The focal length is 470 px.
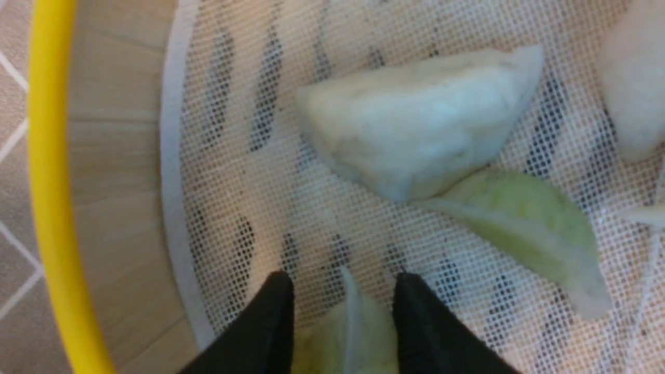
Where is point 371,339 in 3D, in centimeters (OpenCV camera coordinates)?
(0.9, 3.4, 10.9)

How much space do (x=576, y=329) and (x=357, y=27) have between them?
0.09 m

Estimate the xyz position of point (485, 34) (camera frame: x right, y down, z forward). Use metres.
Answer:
(0.034, -0.036, 0.106)

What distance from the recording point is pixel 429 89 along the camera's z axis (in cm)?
9.3

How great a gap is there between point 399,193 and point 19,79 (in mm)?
135

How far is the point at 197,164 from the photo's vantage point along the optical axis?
4.84 inches

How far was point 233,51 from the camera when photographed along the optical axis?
4.67 inches

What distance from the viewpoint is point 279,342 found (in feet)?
0.31

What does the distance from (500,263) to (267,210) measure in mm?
58

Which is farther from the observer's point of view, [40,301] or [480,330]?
[40,301]

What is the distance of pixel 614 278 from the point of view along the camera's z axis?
0.344 ft

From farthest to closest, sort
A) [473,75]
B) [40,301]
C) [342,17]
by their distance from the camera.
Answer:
[40,301], [342,17], [473,75]

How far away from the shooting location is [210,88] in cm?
12.0

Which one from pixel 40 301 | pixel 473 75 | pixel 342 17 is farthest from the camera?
pixel 40 301

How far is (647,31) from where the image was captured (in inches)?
3.49

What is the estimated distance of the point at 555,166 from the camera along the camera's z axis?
10.5 cm

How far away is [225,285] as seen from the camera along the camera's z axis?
0.12m

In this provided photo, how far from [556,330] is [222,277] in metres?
0.08

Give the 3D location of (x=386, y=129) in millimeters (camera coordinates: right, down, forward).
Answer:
(11, -13, 95)

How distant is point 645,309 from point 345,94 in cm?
8.1

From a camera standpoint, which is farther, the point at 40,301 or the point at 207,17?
the point at 40,301

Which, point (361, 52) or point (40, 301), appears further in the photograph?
point (40, 301)

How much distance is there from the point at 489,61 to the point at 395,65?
0.02 m
